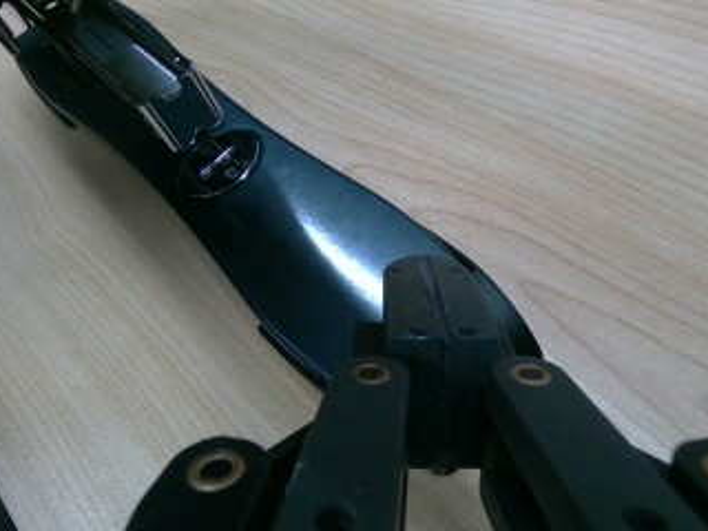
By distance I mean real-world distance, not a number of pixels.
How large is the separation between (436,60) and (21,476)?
0.598 feet

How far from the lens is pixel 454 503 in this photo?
10.6 centimetres

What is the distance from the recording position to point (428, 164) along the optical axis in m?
0.15

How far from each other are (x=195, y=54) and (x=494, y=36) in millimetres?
122

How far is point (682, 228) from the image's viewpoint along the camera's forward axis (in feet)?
0.41

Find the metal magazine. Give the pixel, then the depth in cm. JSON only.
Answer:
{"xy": [133, 67], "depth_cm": 13.3}

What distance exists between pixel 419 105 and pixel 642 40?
79 mm

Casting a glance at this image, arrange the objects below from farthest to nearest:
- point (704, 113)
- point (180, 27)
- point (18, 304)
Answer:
point (180, 27)
point (18, 304)
point (704, 113)

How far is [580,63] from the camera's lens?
0.519ft

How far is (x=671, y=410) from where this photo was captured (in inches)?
4.14

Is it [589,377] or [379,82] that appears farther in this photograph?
[379,82]

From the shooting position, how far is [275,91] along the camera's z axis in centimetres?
18.4

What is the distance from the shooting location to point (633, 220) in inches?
5.05

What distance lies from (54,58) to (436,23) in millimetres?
141

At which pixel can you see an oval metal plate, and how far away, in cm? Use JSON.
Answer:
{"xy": [224, 160], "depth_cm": 14.9}

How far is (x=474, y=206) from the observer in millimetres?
142

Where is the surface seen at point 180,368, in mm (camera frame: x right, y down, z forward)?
(-49, 29, 139)

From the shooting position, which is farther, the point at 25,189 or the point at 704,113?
the point at 25,189

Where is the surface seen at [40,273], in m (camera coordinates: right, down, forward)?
(-0.105, 0.003, 0.167)
